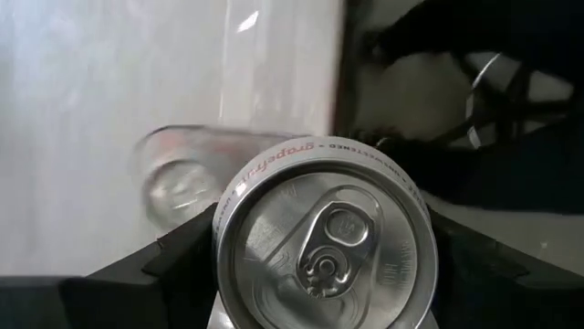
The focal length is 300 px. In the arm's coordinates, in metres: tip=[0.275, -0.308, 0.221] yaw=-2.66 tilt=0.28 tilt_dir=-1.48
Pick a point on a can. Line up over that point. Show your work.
Can: pixel (325, 247)
Where the gripper would land: (321, 219)
Error right in the picture ≈ -0.004 m
Error up in the picture ≈ 0.000 m
Picture right, in the arm's axes = (cos(yaw), sin(yaw)) = (cos(-2.66), sin(-2.66)) = (-0.886, -0.463)
Picture up, in the arm's axes = (-sin(yaw), cos(yaw)) = (0.463, -0.886)
Move = error right * picture right + error up * picture up = -0.004 * (-0.886, -0.463) + 0.000 * (0.463, -0.886) = (0.004, 0.002) m
New position = tip + move = (0.275, -0.308) + (0.004, 0.002) = (0.279, -0.306) m
Length of the move = sqrt(0.004^2 + 0.002^2) = 0.004 m
Lined up to begin with (within 0.02 m)? 0.004 < 0.02, so yes
